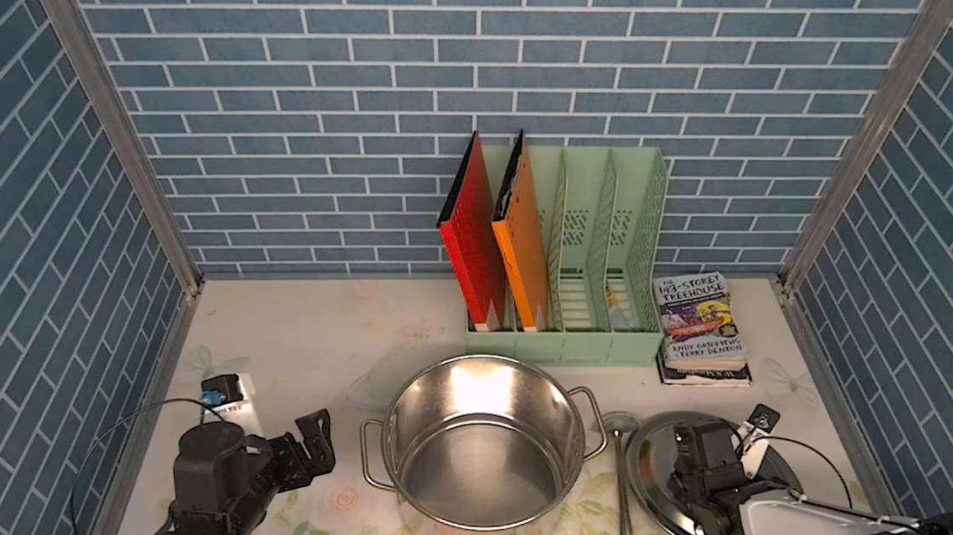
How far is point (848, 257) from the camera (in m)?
1.11
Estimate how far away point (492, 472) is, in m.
1.00
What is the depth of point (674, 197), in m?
1.11
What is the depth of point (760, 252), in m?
1.24
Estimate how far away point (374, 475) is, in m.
0.78
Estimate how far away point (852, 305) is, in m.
1.09
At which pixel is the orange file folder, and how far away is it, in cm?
(514, 218), 90.5 cm
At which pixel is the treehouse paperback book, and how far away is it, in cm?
(700, 333), 108.9 cm
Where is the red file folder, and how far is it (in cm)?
(466, 222), 90.2 cm
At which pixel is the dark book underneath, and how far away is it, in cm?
(741, 373), 106.8 cm
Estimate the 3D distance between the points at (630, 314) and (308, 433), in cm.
69.3
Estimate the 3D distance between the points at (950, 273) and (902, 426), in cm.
24.9
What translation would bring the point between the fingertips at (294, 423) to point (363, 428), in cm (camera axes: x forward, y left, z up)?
3.9, -7.9, -1.2
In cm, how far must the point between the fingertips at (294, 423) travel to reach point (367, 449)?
9.6
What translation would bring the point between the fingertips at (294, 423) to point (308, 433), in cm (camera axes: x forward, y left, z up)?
-8.8, -4.0, 0.1
